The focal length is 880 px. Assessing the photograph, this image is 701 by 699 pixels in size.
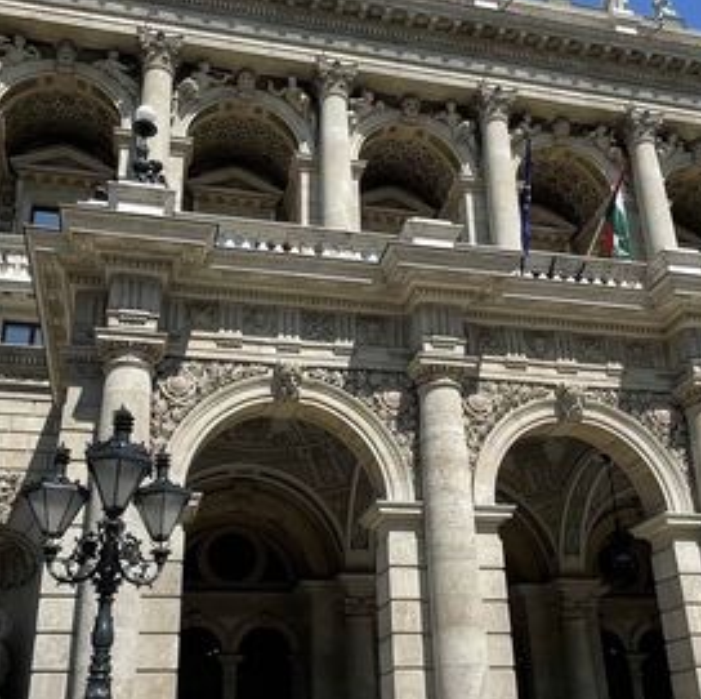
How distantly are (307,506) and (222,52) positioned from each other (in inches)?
505

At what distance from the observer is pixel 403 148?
86.5 feet

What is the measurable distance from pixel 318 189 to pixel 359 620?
37.2ft

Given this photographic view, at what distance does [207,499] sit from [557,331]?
9335 millimetres

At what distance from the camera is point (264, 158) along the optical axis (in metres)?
26.4

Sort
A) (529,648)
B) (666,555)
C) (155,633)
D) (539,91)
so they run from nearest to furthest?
(155,633)
(666,555)
(529,648)
(539,91)

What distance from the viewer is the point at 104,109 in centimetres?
2434

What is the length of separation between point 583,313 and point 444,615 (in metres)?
6.25

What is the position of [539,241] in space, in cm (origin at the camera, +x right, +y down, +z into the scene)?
(616, -349, 2869)

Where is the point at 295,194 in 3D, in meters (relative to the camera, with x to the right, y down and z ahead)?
(-1.49, -4.18, 24.21)

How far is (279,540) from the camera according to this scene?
69.7 feet

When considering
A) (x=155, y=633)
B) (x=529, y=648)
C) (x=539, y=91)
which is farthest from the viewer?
(x=539, y=91)

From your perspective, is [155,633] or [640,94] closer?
[155,633]

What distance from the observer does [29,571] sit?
18010 mm

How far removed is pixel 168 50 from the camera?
79.1 feet

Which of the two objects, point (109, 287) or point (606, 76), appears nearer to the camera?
point (109, 287)

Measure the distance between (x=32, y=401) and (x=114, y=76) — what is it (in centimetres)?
964

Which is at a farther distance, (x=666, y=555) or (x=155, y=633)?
(x=666, y=555)

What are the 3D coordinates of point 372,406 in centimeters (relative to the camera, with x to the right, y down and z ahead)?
(37, 95, 1466)

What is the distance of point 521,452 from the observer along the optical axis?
20.4m

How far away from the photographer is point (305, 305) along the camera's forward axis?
15.1 metres

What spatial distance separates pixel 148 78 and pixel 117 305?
463 inches

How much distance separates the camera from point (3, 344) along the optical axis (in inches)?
765
